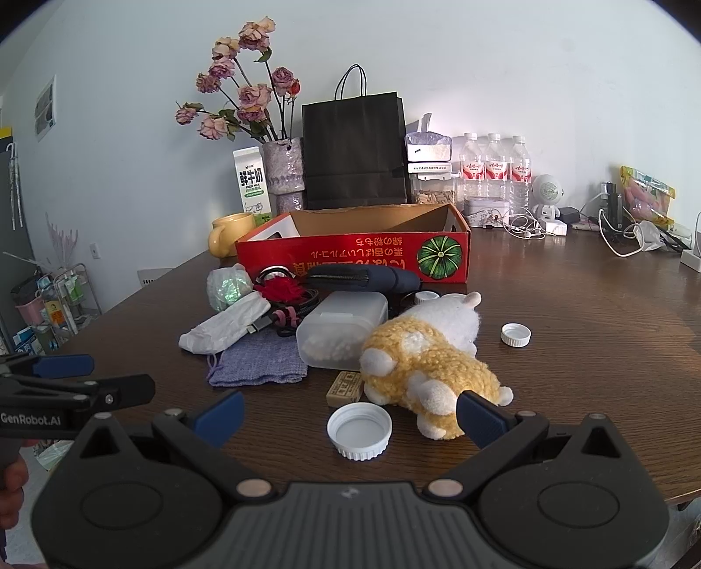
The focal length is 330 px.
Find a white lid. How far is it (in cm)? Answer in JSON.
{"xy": [359, 429], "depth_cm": 20.9}
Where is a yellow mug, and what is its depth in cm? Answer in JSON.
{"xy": [230, 228], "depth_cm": 61.8}
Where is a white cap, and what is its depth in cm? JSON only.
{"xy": [515, 335], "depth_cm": 28.5}
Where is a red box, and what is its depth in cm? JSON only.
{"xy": [424, 240], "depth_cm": 39.8}
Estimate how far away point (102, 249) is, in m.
1.309
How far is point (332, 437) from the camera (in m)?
0.196
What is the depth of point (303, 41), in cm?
67.3
